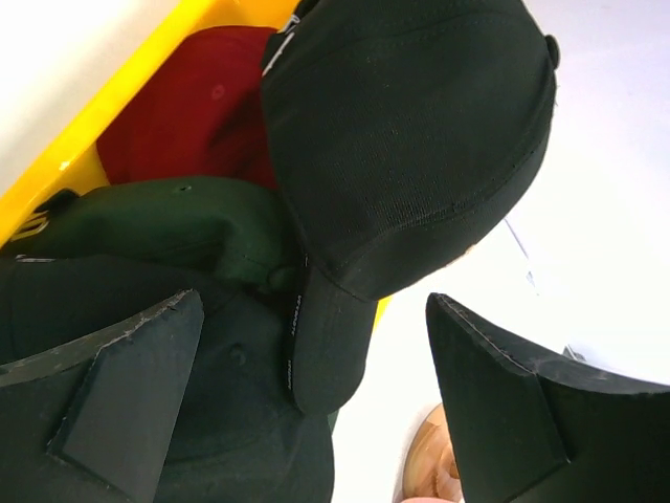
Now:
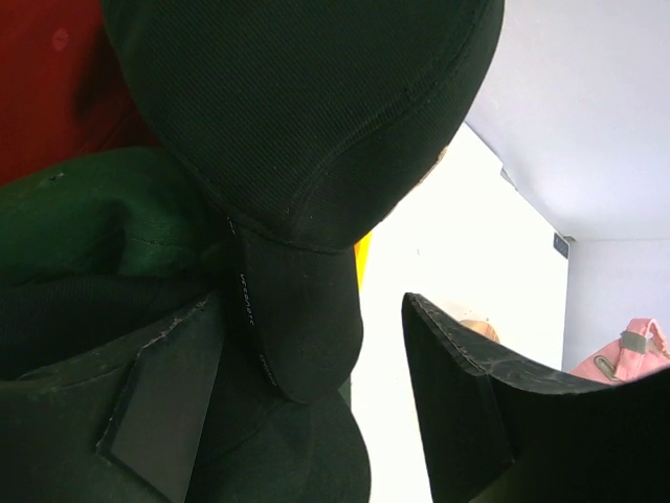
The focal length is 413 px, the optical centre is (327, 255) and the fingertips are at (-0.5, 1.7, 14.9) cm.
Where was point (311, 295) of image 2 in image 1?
[338, 328]
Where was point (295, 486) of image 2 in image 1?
[274, 483]
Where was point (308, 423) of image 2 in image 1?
[297, 434]
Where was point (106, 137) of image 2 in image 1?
[224, 163]
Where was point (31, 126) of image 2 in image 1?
[175, 144]
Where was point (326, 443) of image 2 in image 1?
[305, 457]
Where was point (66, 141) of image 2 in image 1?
[196, 161]
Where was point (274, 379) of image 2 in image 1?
[291, 384]
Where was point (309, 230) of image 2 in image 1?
[354, 278]
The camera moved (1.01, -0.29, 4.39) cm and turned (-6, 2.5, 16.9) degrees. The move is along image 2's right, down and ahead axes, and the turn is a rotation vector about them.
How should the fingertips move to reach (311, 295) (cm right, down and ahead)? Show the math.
Same point in image 1: (338, 328)
Lens distortion: small
Corrected for the turn = (338, 328) rotated by (6, -2.5, -16.9) degrees = (334, 281)
Shift in x = 334 - 311 = 23 px
Pixels from centre = 334 - 327 = 7 px
Depth = (focal length * move right - pixels from centre * move ahead) / shift = (413 * 1.01 - 7 * 4.39) / 23 = (417.13 - 30.73) / 23 = 386.4 / 23 = 16.8 cm
Right of the camera = (x - centre x) * depth / focal length = (311 - 327) * 16.8 / 413 = -0.7 cm
Down from the camera = (y - centre y) * depth / focal length = (295 - 255) * 16.8 / 413 = 1.6 cm
From the fingertips = (right, down, depth) - fingertips = (-0.7, 1.6, 16.8) - (-0.5, 1.7, 14.9) = (-0.2, -0.1, 1.9) cm
Between the fingers? maybe
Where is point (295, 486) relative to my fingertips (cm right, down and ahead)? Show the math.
Same point in image 1: (274, 483)
Lens distortion: small
Corrected for the turn = (274, 483) rotated by (6, -2.5, -16.9) degrees = (318, 438)
Shift in y = 438 - 486 = -48 px
Pixels from centre = 438 - 255 = 183 px
Depth = (focal length * move down - pixels from centre * move ahead) / shift = (413 * (-0.29) - 183 * 4.39) / (-48) = (-119.77 - 803.37) / (-48) = -923.14 / (-48) = 19.2 cm
Right of the camera ≈ -1.5 cm
Down from the camera ≈ 10.9 cm
From the fingertips = (right, down, depth) - fingertips = (-1.5, 10.9, 19.2) - (-0.5, 1.7, 14.9) = (-1.0, 9.2, 4.3) cm
Between the fingers? no
